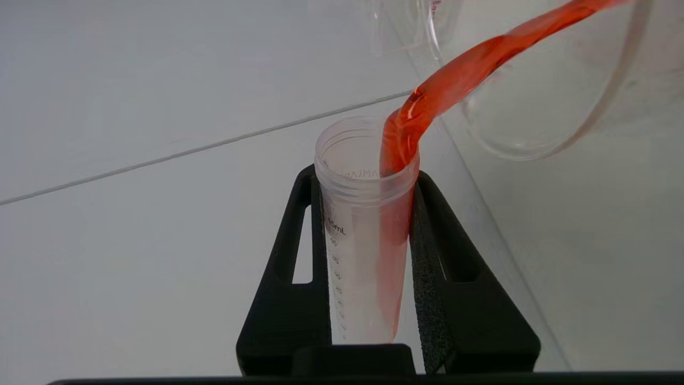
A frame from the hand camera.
please estimate depth for point (173, 296)
Report lengths in cm.

Roughly 33.2 cm from the viewpoint.

Estimate how far from the lens point (46, 54) is. Report lengths in cm.

About 49.3 cm.

Estimate how far from the lens point (274, 86) is. Report lengths in cm.

I'd say 42.8 cm.

How far away does point (355, 39) sit from the point where this was shot? Report lengths in cm.

I'd say 45.2 cm.

Say the depth of point (245, 92). Report lengths in cm.

42.8 cm.

I need to know: is point (529, 261) nearer the camera than point (622, 247) is? True or false?

False

need distance point (173, 296) to point (46, 54)
Report lengths in cm.

That's roughly 42.9 cm.

